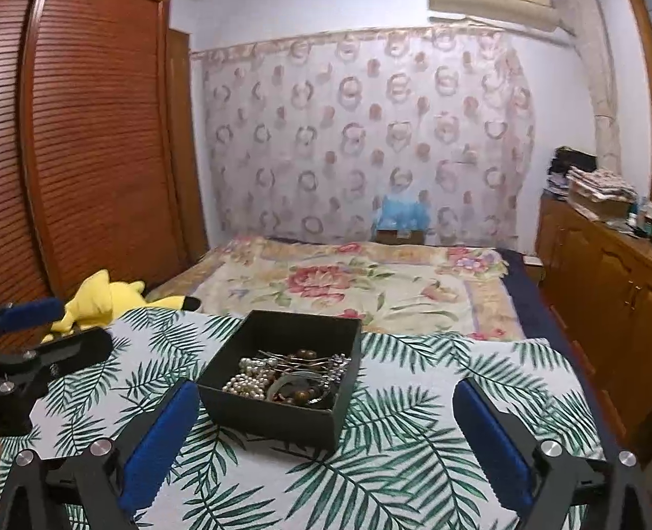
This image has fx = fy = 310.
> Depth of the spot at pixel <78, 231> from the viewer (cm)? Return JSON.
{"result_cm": 82.3}
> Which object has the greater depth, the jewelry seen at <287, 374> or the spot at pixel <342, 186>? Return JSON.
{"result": "spot at pixel <342, 186>"}
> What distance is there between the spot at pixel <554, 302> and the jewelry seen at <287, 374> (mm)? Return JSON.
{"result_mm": 1923}
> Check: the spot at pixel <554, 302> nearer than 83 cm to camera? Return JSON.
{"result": false}
